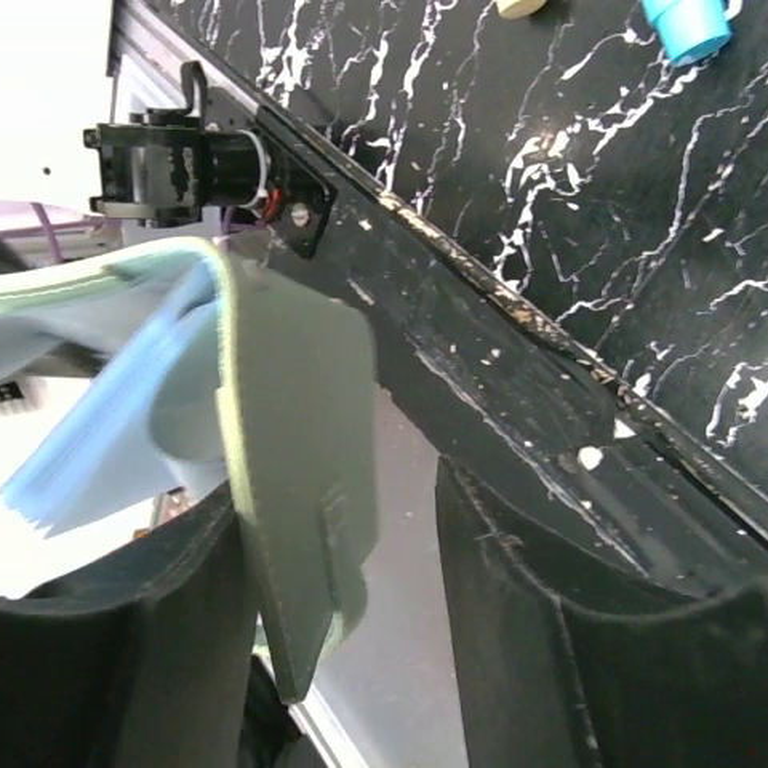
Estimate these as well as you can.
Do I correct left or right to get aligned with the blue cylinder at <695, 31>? It's right for the blue cylinder at <695, 31>.
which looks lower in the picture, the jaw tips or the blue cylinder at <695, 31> In the picture, the jaw tips appear lower than the blue cylinder at <695, 31>.
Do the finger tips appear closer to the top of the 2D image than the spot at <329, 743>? Yes.
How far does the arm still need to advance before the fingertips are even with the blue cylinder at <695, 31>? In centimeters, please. 21.3 centimeters forward.
